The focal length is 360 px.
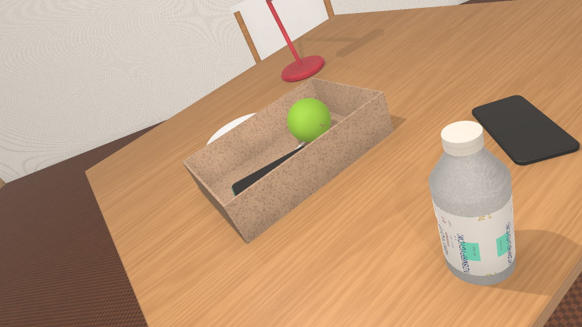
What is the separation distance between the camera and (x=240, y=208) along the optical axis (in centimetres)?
48.8

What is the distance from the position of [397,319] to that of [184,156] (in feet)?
2.030

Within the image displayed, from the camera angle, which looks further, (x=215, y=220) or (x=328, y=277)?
(x=215, y=220)

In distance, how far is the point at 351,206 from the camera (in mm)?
496

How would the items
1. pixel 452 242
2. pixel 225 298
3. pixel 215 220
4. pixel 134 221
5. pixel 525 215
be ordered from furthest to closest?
pixel 134 221 → pixel 215 220 → pixel 225 298 → pixel 525 215 → pixel 452 242

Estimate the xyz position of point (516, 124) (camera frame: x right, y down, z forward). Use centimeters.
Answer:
(30.6, -5.3, 49.1)

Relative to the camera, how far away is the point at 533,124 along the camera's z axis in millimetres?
477

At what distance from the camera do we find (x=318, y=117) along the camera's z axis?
61.4cm

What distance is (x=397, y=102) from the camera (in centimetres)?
67.0

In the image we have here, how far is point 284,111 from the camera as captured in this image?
2.318ft

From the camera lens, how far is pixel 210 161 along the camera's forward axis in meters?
0.658

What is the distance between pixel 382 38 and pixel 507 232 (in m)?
0.758

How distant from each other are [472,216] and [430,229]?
0.420ft

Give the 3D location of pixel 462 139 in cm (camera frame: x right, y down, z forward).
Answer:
(13.1, -1.8, 27.6)

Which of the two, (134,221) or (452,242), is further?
(134,221)

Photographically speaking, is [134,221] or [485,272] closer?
[485,272]

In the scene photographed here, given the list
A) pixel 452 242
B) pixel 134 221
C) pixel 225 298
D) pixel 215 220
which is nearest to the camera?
pixel 452 242

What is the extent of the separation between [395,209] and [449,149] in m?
0.190

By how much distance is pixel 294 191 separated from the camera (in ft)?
1.732

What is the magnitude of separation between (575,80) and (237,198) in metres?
0.519

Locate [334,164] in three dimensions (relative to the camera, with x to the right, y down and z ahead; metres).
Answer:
(0.066, 0.001, 0.552)

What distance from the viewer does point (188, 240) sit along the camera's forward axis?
0.573 m

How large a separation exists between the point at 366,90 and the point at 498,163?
325mm
